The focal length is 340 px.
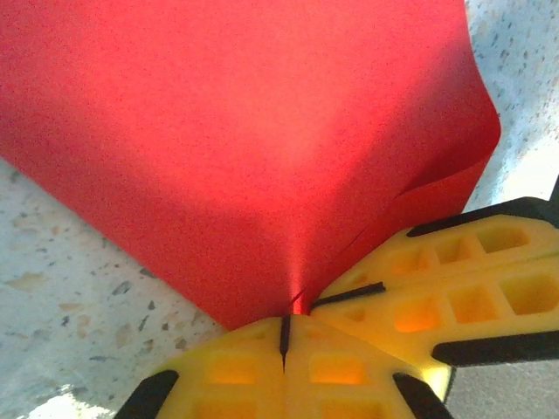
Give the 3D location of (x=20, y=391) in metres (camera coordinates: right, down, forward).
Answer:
(-0.045, 0.032, 0.059)

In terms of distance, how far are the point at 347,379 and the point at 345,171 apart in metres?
0.05

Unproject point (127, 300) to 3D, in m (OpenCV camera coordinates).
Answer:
(-0.029, 0.017, 0.064)

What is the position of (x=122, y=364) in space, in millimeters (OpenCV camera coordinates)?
(-32, 32, 69)

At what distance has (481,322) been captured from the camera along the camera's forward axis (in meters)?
0.07

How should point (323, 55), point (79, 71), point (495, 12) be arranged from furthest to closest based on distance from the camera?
1. point (495, 12)
2. point (323, 55)
3. point (79, 71)

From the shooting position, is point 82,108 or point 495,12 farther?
point 495,12

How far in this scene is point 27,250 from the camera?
5.2 cm

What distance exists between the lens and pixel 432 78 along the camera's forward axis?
0.288ft

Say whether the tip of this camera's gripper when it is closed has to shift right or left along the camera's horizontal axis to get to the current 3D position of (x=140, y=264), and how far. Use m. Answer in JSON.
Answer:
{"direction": "left", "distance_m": 0.027}

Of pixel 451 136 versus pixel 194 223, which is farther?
pixel 451 136

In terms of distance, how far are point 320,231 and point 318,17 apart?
0.158ft

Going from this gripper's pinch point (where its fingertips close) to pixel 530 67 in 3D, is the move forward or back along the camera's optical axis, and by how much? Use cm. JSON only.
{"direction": "forward", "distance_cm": 2.6}

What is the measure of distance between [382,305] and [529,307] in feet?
0.10

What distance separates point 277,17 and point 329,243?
5.4 cm

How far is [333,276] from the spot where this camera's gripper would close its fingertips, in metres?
0.02

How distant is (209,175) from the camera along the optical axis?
66 mm

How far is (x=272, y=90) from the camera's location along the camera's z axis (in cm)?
6.7

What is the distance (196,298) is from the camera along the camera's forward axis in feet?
0.24

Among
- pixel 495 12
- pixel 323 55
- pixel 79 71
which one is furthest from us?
pixel 495 12

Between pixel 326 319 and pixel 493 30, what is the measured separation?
9.6 cm

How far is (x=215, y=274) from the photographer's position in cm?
7.5

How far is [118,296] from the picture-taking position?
63 millimetres

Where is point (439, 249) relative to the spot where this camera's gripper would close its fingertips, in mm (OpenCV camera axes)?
(44, -23, 2)

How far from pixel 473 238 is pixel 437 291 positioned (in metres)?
0.02

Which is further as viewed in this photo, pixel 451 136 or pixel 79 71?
pixel 451 136

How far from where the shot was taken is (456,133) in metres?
0.10
